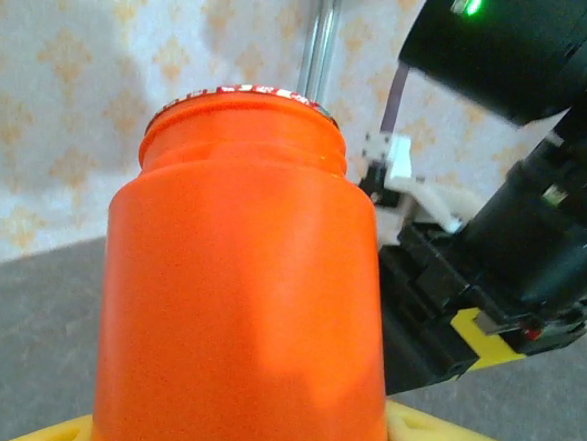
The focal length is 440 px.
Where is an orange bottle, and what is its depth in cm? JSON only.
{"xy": [240, 400], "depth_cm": 5.8}
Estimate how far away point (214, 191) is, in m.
0.063
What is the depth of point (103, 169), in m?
0.559
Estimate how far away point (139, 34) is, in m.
0.515
